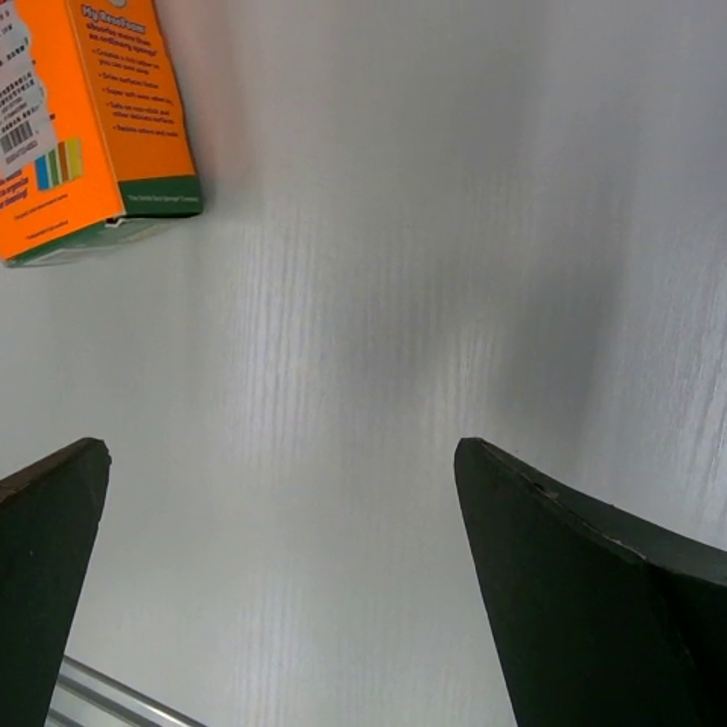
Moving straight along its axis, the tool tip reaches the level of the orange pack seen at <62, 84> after 116 millimetres.
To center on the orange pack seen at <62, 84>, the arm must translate left.
